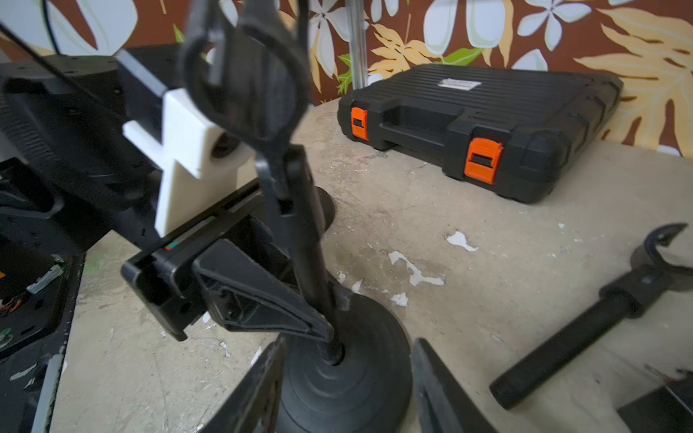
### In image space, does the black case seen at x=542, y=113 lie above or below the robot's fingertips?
above

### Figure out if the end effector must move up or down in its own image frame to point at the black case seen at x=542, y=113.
up

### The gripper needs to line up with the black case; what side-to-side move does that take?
right by 23.5 cm

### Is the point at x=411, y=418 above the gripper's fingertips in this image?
no

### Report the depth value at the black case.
~29.3 cm

